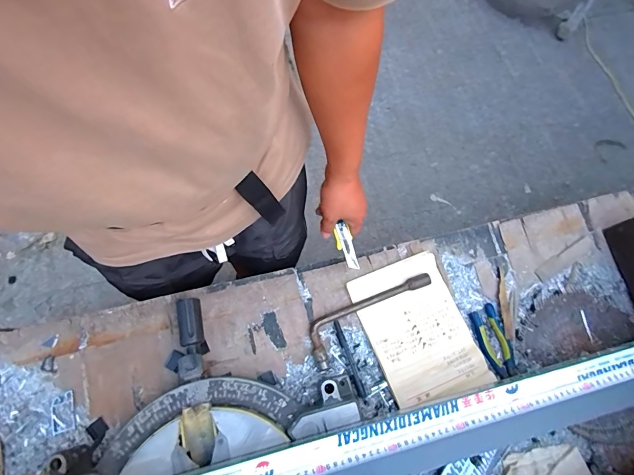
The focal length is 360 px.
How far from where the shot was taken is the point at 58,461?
526mm

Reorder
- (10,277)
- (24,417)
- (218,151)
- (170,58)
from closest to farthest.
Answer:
(170,58) < (218,151) < (24,417) < (10,277)

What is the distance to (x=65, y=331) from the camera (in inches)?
25.04

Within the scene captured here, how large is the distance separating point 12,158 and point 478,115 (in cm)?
176.3

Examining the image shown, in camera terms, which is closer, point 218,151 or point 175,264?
point 218,151

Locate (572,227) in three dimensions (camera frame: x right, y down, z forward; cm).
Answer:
(52.0, -2.0, 73.8)

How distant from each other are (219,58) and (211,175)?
121 mm

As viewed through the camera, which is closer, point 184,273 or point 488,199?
point 184,273

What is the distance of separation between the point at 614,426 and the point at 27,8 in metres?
0.927

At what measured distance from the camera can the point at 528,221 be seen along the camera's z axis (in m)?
0.735

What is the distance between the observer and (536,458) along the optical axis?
2.031 feet

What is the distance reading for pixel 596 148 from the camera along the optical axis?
1.583 metres

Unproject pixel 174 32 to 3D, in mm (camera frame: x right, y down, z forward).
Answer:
(-77, -110, 196)

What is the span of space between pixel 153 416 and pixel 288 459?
0.735 feet

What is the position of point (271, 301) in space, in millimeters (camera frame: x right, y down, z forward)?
(-84, 117, 668)

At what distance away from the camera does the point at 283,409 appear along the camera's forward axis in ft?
1.848

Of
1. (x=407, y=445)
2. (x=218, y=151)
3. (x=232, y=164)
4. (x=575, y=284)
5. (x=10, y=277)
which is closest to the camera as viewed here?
(x=218, y=151)

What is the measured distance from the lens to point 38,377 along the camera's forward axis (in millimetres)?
614

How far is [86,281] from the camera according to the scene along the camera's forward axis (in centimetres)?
135.5

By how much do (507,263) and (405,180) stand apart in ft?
2.849

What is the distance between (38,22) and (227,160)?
15.7 cm

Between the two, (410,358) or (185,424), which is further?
(410,358)

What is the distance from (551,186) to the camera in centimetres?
152.1
